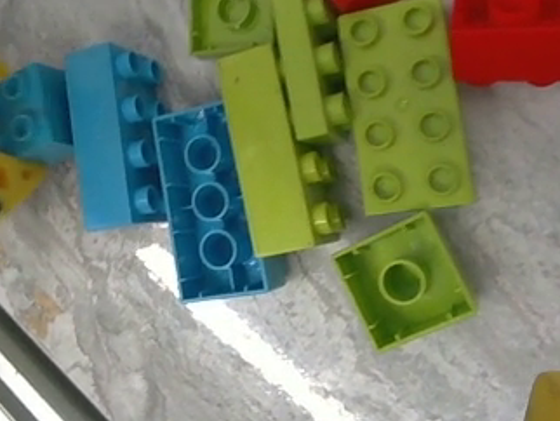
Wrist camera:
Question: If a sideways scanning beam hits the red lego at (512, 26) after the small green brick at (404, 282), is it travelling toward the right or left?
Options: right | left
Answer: right

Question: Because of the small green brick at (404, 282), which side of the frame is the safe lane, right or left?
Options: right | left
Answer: left

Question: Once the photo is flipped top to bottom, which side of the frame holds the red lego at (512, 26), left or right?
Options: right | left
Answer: right

